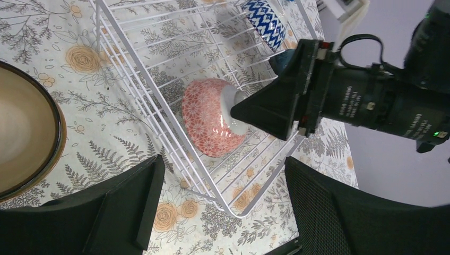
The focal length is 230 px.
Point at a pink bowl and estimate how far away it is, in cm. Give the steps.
Pixel: (216, 132)
Edge pixels: (209, 78), (219, 156)
Apparent size = sqrt((219 - 209)**2 + (156 - 78)**2) = 79 px
True size ~ 10.4 cm
Distance = focal length * true size / apparent size = 230 * 10.4 / 79 = 30.3 cm
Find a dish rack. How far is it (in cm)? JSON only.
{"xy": [136, 19], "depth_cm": 33.5}
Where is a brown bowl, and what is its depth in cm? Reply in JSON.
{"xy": [33, 133], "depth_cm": 20.5}
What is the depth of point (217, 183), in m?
0.363
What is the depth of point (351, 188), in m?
0.090
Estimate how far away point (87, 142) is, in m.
0.281
